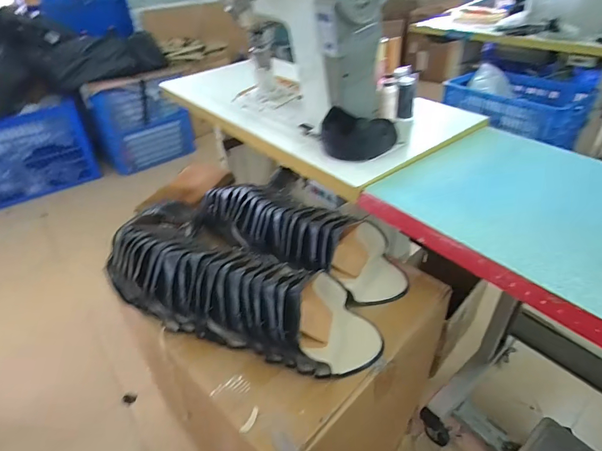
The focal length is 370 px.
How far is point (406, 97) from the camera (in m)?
1.070
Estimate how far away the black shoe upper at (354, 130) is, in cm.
97.1
